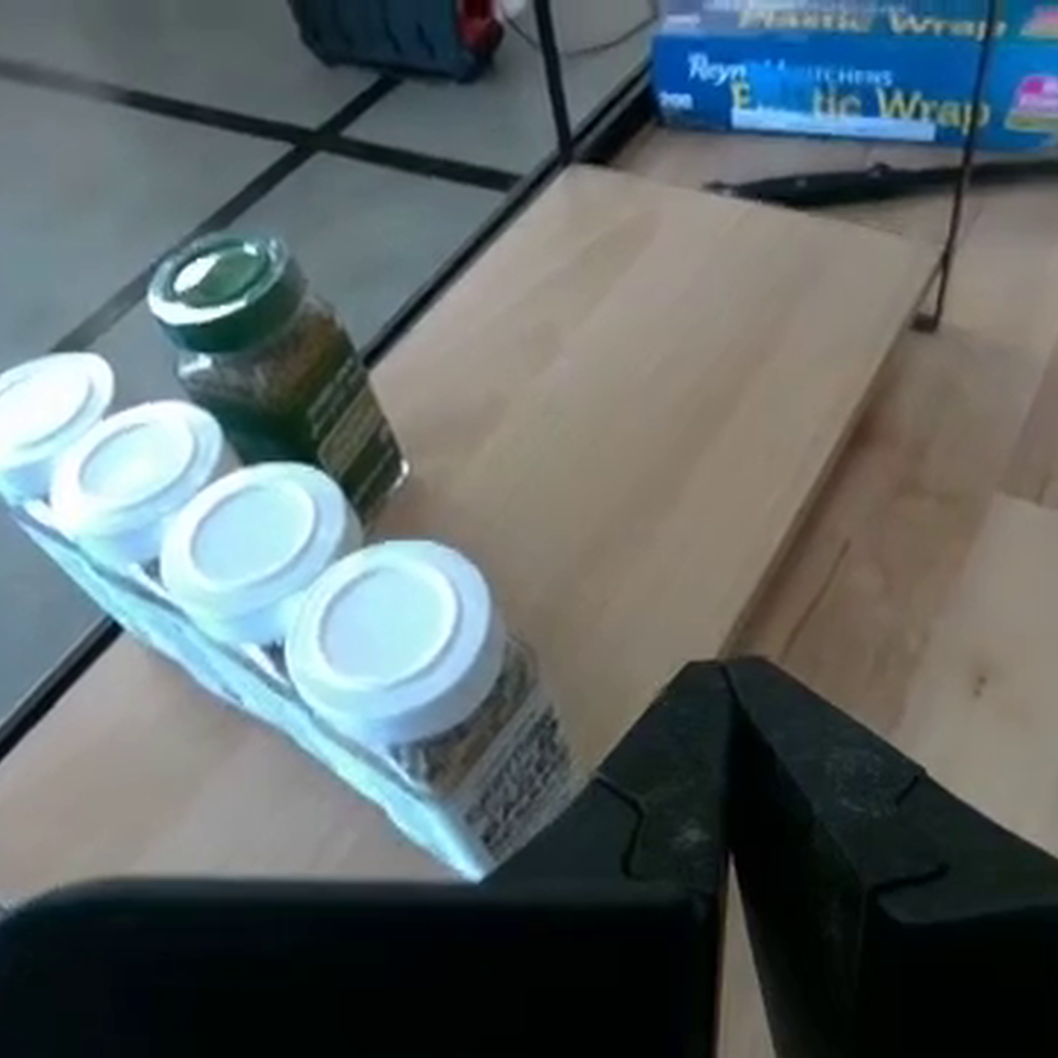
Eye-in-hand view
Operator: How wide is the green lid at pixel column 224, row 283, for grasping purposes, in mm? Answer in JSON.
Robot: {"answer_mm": 45}
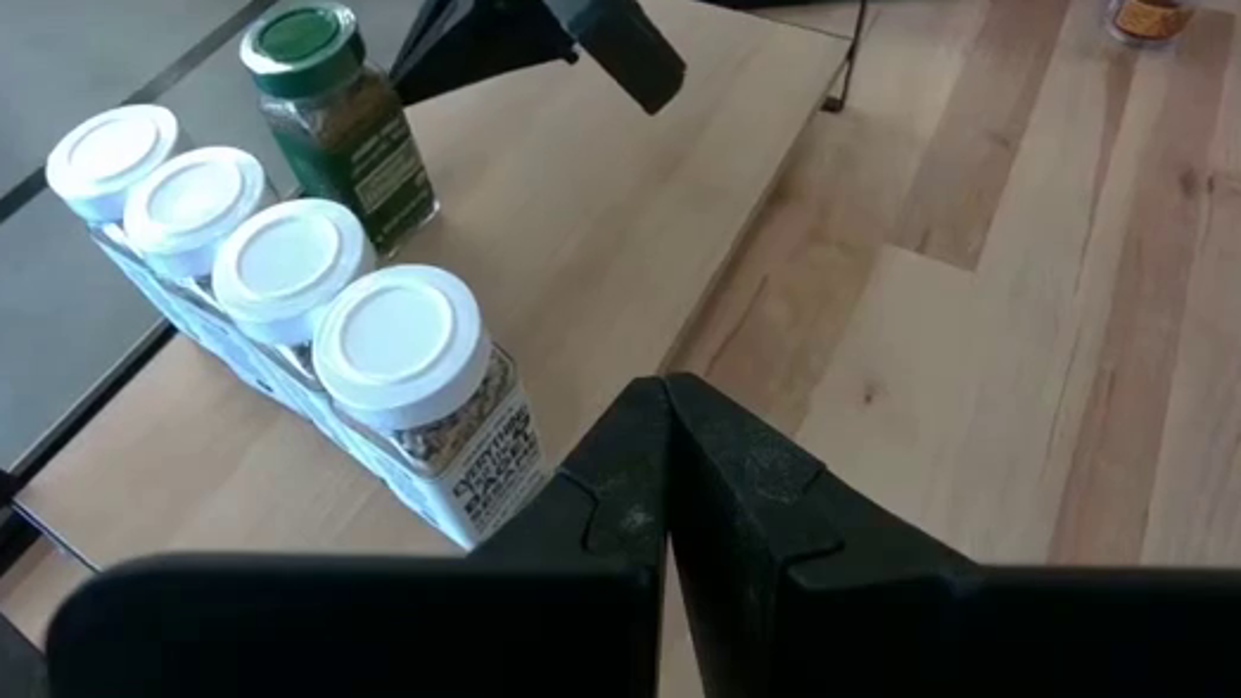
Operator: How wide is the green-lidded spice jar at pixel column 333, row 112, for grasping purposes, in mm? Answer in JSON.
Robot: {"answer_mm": 50}
